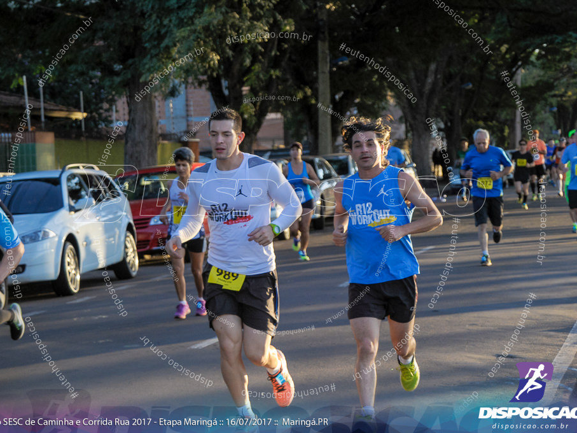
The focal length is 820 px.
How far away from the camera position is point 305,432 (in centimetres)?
492

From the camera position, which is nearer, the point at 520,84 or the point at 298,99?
the point at 298,99

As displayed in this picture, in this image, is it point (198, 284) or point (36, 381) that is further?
point (198, 284)

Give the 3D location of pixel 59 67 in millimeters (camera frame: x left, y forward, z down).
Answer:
(5475, 19446, -3551)

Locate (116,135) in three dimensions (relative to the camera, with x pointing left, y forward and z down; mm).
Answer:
(5401, 25511, -2541)

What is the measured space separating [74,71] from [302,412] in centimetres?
1569

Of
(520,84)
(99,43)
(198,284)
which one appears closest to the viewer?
(198,284)

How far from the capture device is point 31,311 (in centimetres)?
994

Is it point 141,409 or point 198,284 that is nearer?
point 141,409

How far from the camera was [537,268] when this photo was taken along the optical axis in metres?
11.5

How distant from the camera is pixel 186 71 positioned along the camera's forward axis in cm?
1616

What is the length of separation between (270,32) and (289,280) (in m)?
9.59

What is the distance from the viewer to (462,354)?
674 centimetres

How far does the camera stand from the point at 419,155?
3331 centimetres

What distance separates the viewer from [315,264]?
13126mm

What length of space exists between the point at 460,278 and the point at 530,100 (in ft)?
122

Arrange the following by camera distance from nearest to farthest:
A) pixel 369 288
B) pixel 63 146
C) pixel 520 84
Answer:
pixel 369 288 < pixel 63 146 < pixel 520 84

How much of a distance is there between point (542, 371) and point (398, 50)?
74.9 ft

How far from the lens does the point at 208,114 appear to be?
47.1m

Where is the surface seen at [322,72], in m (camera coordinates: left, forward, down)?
(-0.97, 22.99, -4.05)

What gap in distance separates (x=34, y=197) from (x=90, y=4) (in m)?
8.61

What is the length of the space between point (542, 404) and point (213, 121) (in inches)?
109

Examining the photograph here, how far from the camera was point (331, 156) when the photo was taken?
69.7 ft
